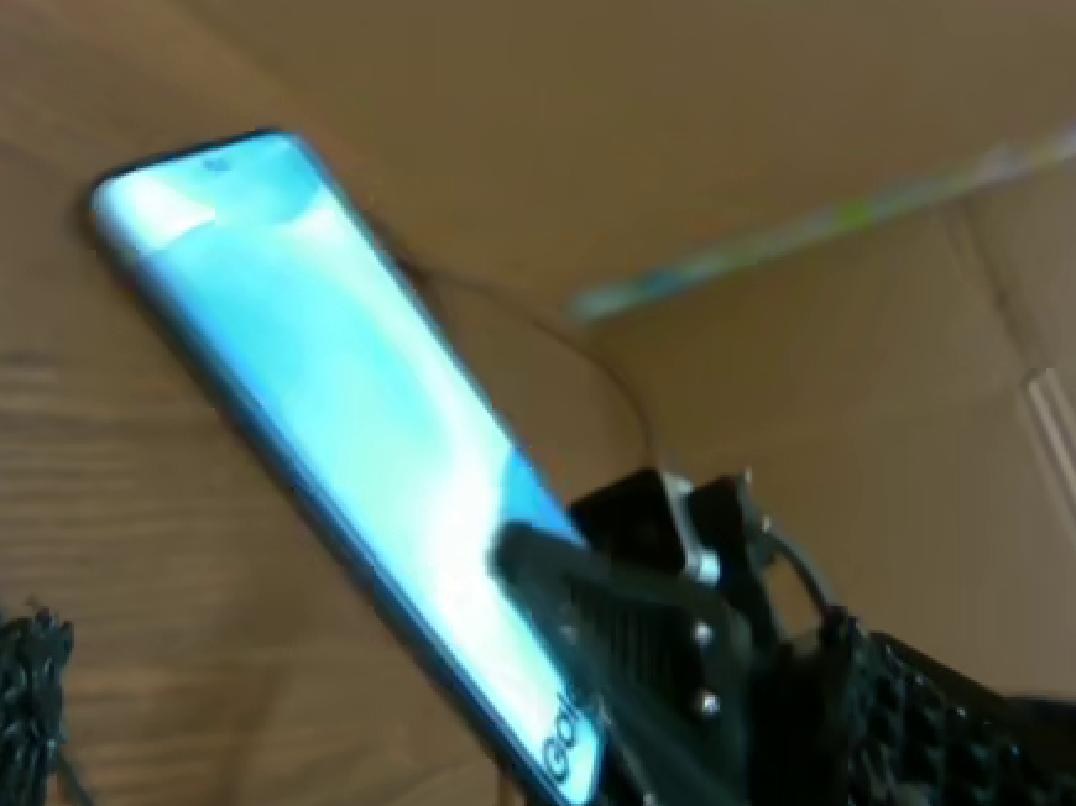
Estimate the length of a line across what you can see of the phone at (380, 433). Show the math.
Physical size ≈ 15.5 cm
Edges: (178, 153), (602, 741)
Size in the image = sqrt((602 - 178)^2 + (741 - 153)^2) = 725 px
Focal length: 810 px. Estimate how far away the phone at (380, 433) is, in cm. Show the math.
Distance from the camera = focal length * physical size / size in the image = 810 * 15.5 / 725 = 17.3 cm
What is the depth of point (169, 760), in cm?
31.3
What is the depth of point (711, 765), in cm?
17.7
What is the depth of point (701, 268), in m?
0.956
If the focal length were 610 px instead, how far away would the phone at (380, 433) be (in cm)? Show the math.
Distance from the camera = focal length * physical size / size in the image = 610 * 15.5 / 725 = 13.0 cm
